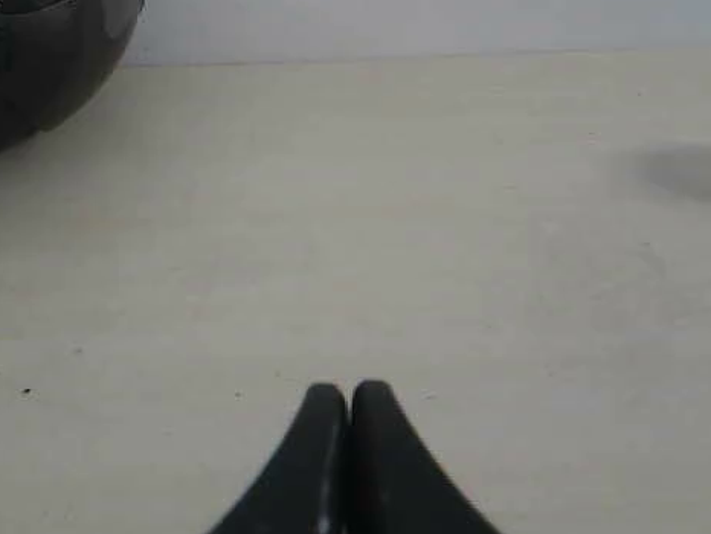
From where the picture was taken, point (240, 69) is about 656 mm away.
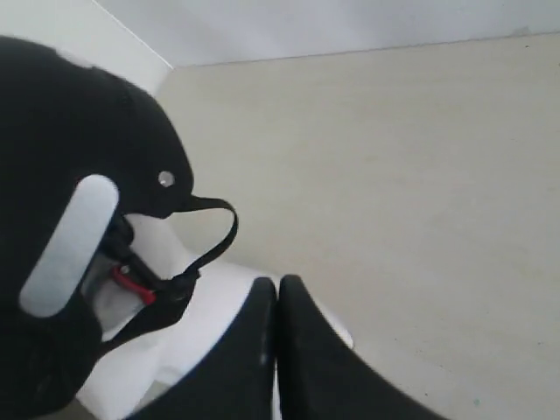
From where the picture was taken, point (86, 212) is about 195 mm away.
